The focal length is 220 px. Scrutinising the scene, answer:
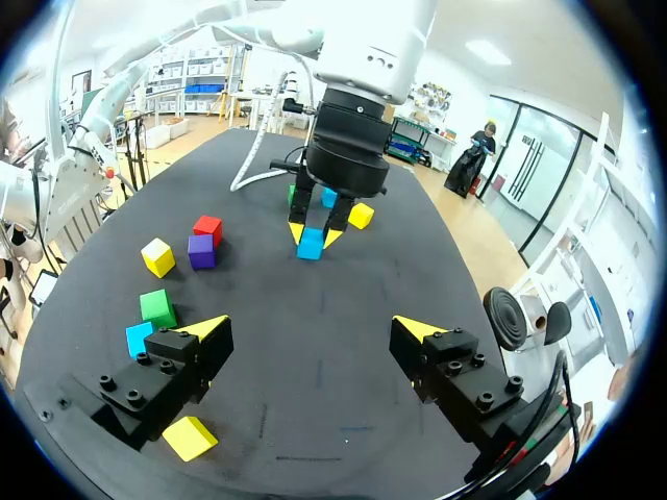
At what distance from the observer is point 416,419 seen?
15.8 cm

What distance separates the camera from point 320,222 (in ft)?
1.206

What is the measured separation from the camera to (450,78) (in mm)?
2989

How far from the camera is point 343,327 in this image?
0.233 m

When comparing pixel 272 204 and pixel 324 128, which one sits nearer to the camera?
pixel 324 128

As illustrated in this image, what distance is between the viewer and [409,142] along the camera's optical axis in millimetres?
3719

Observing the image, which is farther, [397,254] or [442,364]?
[397,254]

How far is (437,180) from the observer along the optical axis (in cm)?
350.3

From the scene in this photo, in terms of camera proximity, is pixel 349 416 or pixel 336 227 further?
pixel 336 227

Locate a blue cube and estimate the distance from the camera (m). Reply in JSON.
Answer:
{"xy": [311, 245], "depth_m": 0.287}

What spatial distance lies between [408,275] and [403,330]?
0.825 ft

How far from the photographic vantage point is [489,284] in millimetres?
1609

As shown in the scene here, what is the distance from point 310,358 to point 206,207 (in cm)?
28.0

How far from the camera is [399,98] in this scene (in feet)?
0.497

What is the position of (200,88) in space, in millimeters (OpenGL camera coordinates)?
(-2368, 3095, -3140)

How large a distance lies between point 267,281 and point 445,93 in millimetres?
5122

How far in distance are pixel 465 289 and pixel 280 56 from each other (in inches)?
177.36

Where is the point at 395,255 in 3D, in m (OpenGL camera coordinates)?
(0.127, -0.023, -0.350)
